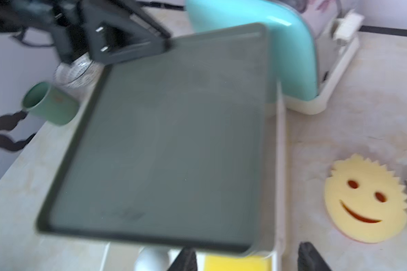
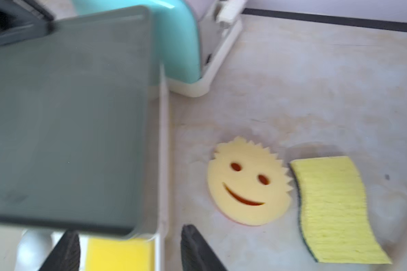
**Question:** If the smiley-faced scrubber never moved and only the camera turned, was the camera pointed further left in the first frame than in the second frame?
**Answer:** yes

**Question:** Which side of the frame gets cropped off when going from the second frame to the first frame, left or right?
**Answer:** right

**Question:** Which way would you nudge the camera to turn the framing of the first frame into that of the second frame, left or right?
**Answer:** right

